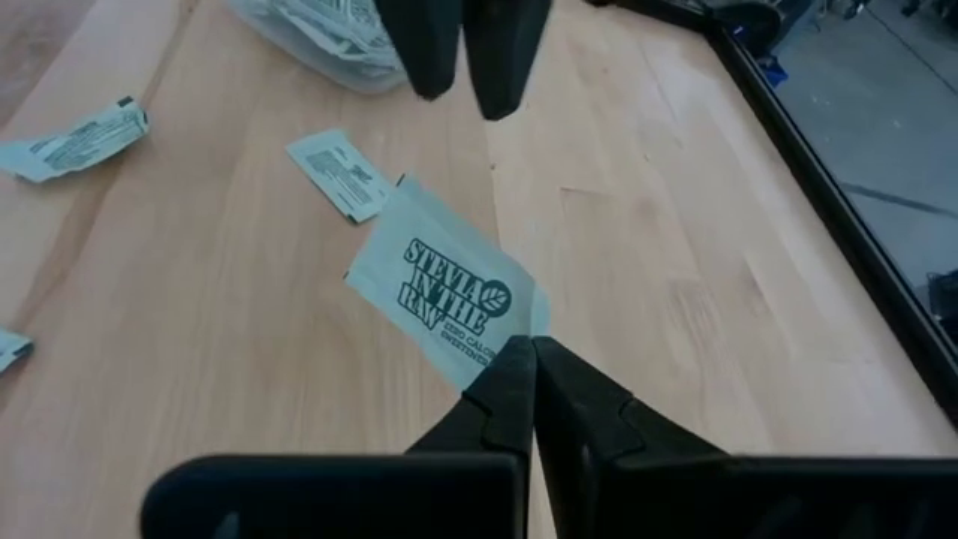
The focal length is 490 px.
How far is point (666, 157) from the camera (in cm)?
38.3
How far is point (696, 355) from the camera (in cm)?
27.3
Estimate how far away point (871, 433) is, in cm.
28.3
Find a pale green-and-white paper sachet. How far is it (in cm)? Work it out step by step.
Pixel: (443, 283)
Opposite edges: (404, 330), (488, 241)
Apparent size = sqrt((488 - 404)^2 + (330 - 241)^2) = 122 px
True size ≈ 3.4 cm
Depth = focal length * true size / apparent size = 490 * 3.4 / 122 = 13.7 cm
